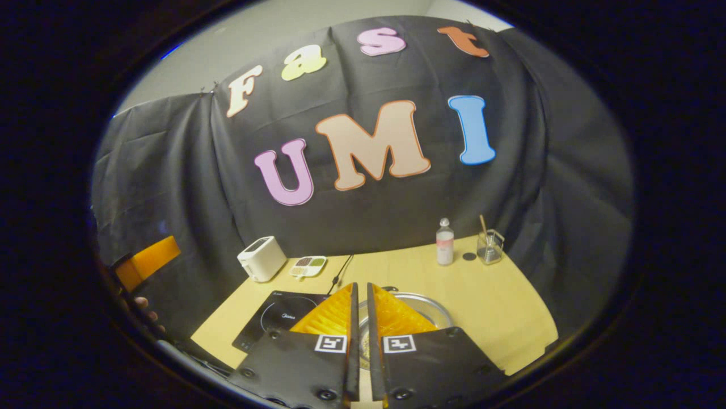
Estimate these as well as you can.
* **the spot at <430, 187> distance from lens:** 67.4 cm.
* **deeper object, the cooktop near <279, 320> vs the bottle near <445, 242>:** The bottle.
* **the divided dish near <308, 266> camera distance:** 73.8 cm.
* **depth at the pot near <426, 307>:** 38.1 cm.
* **dist the divided dish near <308, 266> to the spot at <331, 144>:** 58.3 cm.
* **camera depth of the toaster near <261, 258>:** 64.7 cm.
